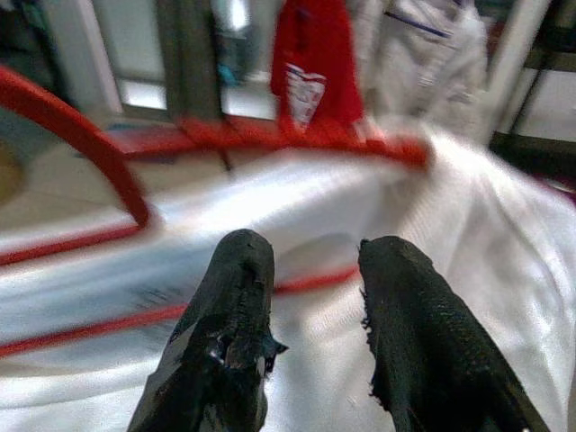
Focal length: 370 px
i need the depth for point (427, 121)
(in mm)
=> 735 millimeters
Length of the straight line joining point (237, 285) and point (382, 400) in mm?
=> 66 millimeters
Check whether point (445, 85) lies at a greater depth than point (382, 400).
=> yes
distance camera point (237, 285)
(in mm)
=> 72 millimeters
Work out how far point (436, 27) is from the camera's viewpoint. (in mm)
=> 667 millimeters
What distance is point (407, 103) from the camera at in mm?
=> 749 millimeters
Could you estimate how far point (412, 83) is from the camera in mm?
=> 750 millimeters
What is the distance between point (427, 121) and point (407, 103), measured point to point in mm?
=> 57 millimeters
